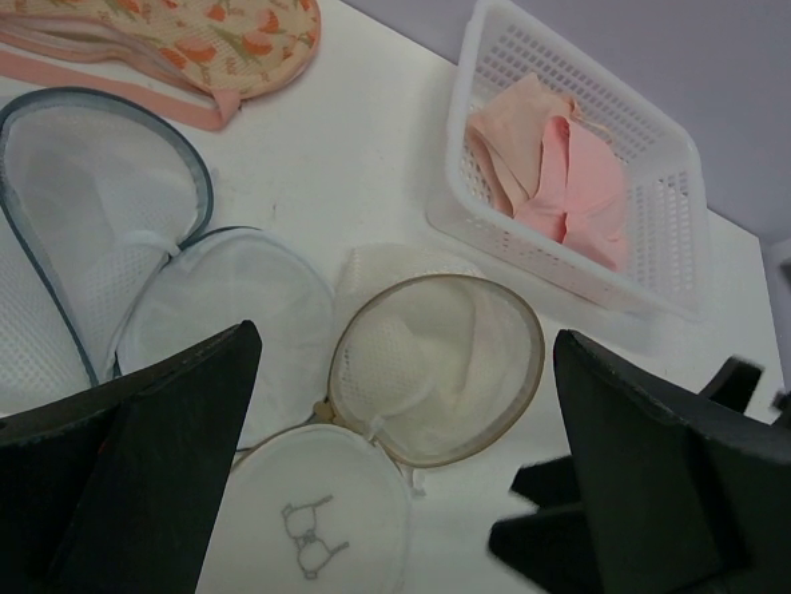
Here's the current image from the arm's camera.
<question>Exercise: find the lateral displacement from the fingertips to the laundry bag at (354,501). Report lengths in millimetres.</question>
<answer>Left: 50mm</answer>
<question>how far do the fingers have to go forward to get to the laundry bag at (354,501)
Report lengths in millimetres.</question>
<answer>41mm</answer>
